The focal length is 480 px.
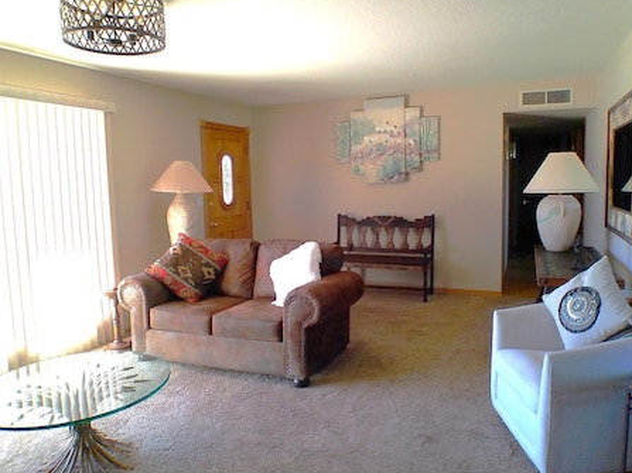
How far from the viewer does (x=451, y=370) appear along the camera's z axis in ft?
11.2

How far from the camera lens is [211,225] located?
18.8 ft

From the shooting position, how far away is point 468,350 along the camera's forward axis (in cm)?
378

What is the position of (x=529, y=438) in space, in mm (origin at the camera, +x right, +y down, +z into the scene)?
(989, 934, 2199)

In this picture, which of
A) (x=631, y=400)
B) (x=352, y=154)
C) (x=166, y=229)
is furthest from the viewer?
(x=352, y=154)

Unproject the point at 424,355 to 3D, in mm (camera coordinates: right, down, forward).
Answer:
(851, 923, 3711)

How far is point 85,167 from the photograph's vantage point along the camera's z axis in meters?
4.10

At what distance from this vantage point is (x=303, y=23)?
10.0 ft

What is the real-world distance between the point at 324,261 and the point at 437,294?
241cm

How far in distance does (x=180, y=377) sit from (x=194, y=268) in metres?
0.84

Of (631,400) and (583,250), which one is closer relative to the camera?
(631,400)

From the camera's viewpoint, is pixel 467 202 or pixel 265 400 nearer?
pixel 265 400

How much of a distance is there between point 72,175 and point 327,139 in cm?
309

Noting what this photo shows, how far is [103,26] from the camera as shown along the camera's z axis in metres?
2.38

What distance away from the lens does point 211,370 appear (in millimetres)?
3549

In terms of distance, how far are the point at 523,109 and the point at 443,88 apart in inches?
35.8

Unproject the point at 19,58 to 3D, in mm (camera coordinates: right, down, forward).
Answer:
(-2185, -1316, 3549)

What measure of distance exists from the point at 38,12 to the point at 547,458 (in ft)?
11.5

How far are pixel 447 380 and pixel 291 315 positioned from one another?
1151 millimetres

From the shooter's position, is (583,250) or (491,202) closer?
(583,250)

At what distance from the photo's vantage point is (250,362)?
10.9ft

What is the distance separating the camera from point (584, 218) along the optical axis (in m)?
5.41

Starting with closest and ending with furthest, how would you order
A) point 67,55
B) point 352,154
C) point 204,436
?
point 204,436, point 67,55, point 352,154
